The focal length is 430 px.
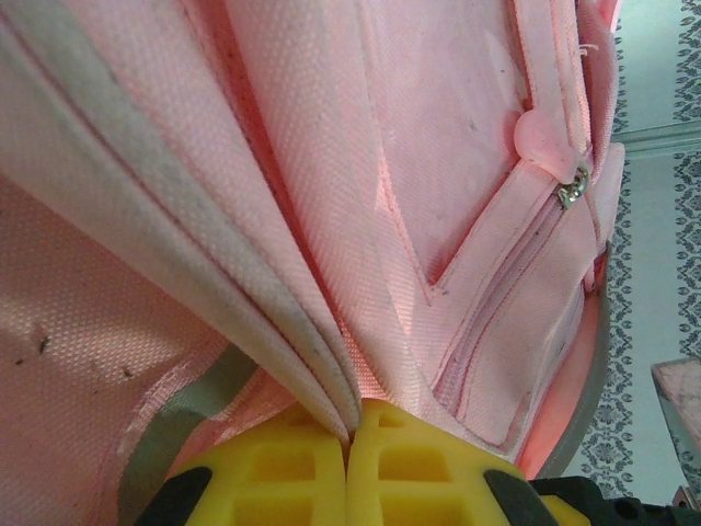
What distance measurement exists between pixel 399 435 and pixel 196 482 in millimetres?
33

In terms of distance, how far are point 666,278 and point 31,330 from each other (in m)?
0.863

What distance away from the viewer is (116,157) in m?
0.050

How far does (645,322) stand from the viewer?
702 millimetres

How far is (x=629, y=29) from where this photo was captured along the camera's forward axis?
56.2 cm

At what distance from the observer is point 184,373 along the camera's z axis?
0.076m

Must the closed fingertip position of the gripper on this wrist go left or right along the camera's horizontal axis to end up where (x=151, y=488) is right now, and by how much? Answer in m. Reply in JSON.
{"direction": "left", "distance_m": 0.035}

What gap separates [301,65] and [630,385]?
0.815 meters

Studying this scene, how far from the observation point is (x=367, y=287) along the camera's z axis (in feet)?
0.266

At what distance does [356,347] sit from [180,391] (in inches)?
1.30

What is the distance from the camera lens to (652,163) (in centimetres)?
76.0

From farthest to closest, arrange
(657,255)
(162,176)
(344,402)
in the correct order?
(657,255)
(344,402)
(162,176)

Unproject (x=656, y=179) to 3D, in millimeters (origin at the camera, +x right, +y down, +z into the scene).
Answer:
(552, -154, 750)

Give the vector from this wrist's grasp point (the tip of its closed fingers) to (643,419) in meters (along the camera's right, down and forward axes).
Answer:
(0.470, 0.205, 0.575)

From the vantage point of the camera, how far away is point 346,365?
75mm

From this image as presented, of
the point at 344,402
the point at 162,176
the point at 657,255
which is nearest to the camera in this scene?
the point at 162,176

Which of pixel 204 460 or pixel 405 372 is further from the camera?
pixel 405 372

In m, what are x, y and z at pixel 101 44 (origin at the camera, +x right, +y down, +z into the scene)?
(-0.027, -0.024, 0.047)

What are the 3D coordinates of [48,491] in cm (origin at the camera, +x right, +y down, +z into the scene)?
(-4.7, 3.6, 6.8)

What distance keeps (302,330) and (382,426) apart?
2.5cm

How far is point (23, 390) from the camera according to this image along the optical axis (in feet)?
0.211

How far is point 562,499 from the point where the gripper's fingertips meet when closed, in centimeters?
9.4

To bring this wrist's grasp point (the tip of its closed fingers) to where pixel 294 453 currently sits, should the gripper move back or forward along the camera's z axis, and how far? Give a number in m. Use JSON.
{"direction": "back", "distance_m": 0.022}

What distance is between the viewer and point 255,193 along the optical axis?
0.208 feet

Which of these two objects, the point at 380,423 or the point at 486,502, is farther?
the point at 380,423

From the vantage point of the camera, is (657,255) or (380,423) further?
(657,255)

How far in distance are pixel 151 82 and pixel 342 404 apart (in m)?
0.057
